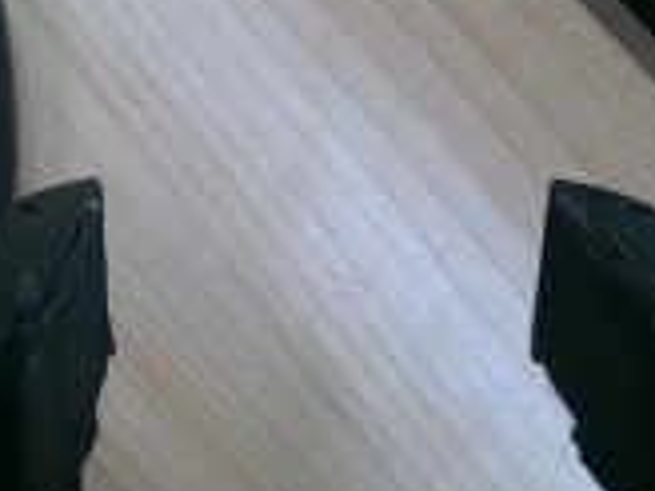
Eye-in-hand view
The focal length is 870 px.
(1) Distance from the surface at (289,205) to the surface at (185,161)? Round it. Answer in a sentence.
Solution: The straight-line distance between the surface at (185,161) and the surface at (289,205) is 1 inch.
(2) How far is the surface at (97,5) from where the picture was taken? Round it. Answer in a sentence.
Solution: Looking through the camera, the surface at (97,5) is about 7 inches away.
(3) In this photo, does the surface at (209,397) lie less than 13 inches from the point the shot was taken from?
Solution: Yes.
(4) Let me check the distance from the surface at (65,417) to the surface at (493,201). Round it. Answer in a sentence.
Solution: Measured in 3D, the distance from the surface at (65,417) to the surface at (493,201) is 5 inches.
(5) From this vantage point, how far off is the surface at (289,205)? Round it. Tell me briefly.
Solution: The surface at (289,205) is at a depth of 7 inches.
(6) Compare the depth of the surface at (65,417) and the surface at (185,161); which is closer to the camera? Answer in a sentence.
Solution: Weighing the surface at (65,417) against the surface at (185,161) for camera distance, the nearer is the surface at (65,417).
